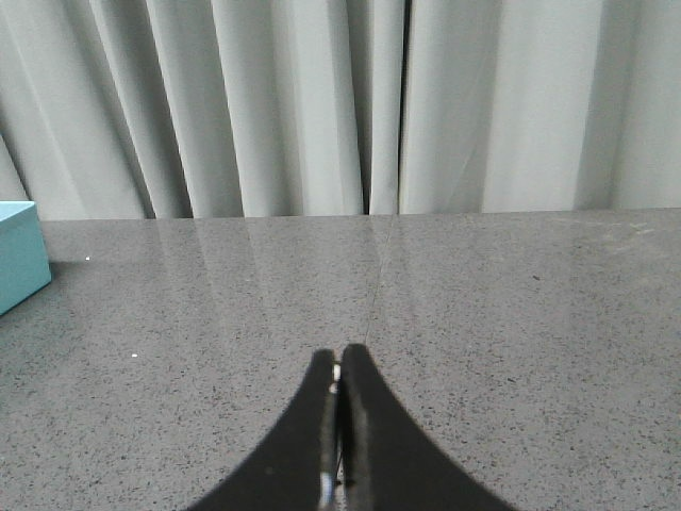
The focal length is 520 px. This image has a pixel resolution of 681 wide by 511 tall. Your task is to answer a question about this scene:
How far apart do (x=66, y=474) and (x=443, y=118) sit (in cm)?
56.7

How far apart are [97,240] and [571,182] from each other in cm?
67.0

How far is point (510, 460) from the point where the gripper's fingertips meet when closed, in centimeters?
27.9

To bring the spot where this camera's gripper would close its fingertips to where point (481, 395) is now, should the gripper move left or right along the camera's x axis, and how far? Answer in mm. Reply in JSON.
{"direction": "right", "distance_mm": 108}

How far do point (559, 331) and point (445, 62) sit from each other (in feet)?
1.202

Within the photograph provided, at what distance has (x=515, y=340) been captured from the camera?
46.4cm

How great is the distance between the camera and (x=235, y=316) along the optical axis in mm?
543

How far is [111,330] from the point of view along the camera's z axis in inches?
21.30

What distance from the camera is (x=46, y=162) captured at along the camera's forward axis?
0.835 meters

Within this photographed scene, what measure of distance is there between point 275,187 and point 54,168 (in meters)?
0.356

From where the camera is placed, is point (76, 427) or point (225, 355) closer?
point (76, 427)

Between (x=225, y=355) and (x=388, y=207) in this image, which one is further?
(x=388, y=207)

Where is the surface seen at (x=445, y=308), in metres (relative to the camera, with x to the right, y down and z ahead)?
(0.107, 0.065, 0.521)

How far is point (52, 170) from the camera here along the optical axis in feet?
2.752

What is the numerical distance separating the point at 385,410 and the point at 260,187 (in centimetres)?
72.0

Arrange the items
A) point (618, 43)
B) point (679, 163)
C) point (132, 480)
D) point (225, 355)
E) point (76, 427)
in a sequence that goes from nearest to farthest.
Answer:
point (132, 480) → point (76, 427) → point (225, 355) → point (618, 43) → point (679, 163)

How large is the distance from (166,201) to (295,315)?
400 millimetres

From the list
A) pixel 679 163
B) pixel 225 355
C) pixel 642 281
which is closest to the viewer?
pixel 225 355

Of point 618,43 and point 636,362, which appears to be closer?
point 636,362

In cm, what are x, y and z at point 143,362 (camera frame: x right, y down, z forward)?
(-17.9, 11.0, 48.5)

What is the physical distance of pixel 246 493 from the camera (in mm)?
64

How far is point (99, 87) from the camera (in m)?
0.773

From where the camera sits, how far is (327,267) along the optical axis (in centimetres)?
62.5

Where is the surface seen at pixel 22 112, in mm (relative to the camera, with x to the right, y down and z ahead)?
(-480, -200, 807)

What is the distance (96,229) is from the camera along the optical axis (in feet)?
2.667

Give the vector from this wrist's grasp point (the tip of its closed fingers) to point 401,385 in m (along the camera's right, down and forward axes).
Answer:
(0.049, 0.083, 0.307)

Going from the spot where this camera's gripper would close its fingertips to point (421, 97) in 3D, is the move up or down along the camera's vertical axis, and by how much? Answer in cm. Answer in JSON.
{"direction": "up", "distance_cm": 22.0}
